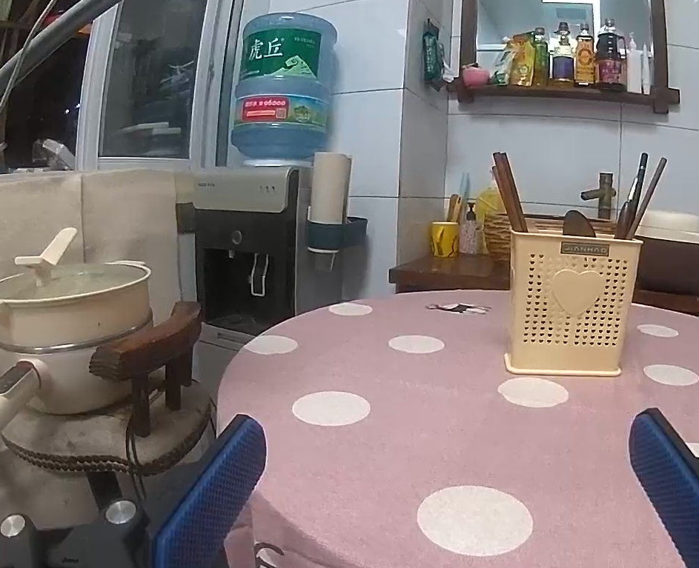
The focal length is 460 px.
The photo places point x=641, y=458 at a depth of 0.088 meters.
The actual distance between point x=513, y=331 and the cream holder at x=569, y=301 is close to 0.070 meters.
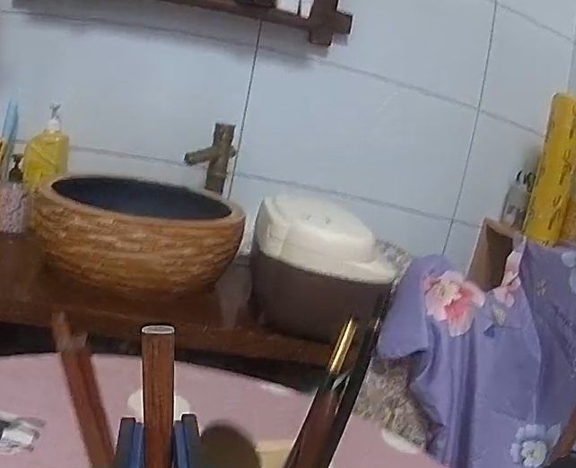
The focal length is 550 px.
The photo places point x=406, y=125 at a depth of 1.334 meters.
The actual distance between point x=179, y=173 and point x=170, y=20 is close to 0.353 meters.
